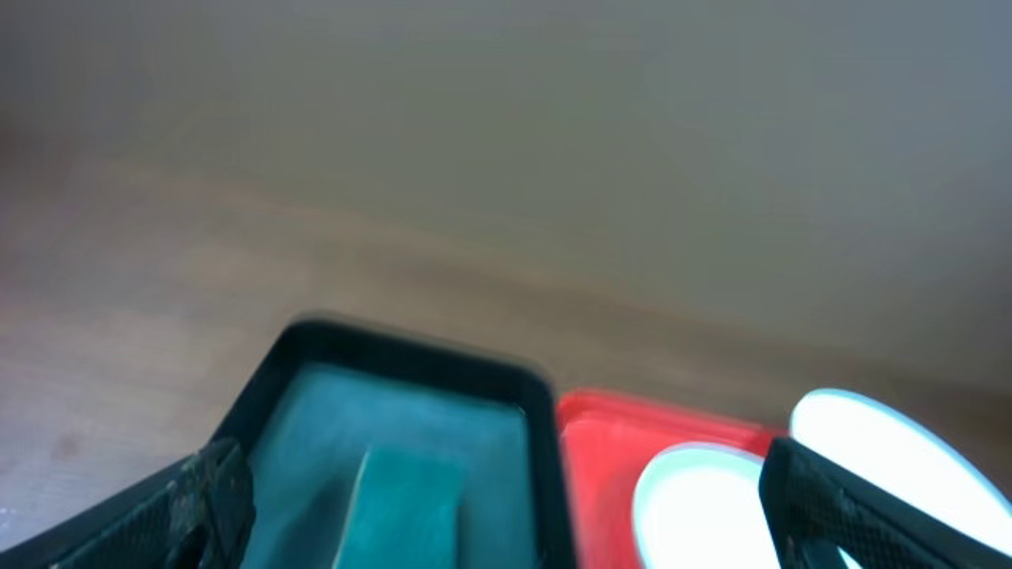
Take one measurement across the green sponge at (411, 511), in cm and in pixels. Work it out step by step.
Physical size ≈ 5.1 cm
Edges: (351, 507), (455, 515)
Apparent size = sqrt((455 - 351)^2 + (515 - 507)^2) = 104 px
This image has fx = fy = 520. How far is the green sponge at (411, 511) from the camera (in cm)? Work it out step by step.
Depth = focal length * physical size / apparent size = 520 * 5.1 / 104 = 25.5 cm
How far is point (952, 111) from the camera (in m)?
0.547
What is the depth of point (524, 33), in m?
0.512
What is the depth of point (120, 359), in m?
0.319
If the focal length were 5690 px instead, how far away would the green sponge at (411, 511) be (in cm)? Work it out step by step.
Depth = focal length * physical size / apparent size = 5690 * 5.1 / 104 = 279.0 cm
